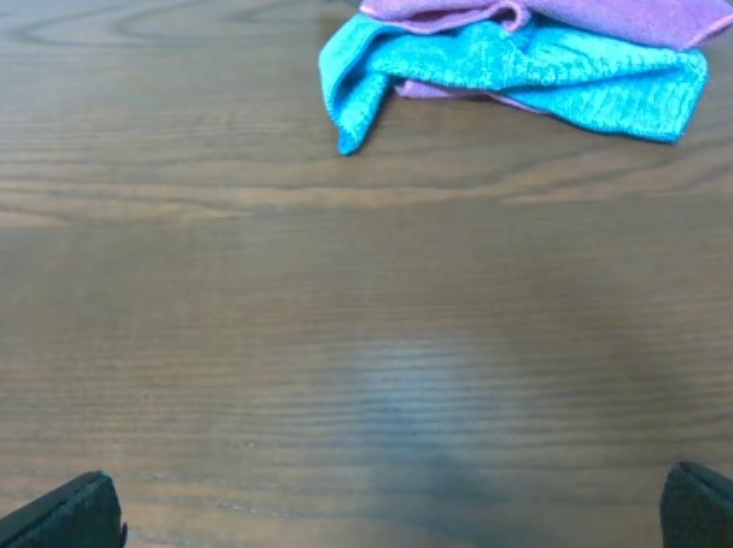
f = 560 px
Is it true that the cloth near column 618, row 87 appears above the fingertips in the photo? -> yes
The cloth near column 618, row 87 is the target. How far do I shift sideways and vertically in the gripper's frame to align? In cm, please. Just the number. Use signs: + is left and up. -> -14.2, 5.3
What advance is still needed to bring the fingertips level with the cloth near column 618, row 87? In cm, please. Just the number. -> 28.7
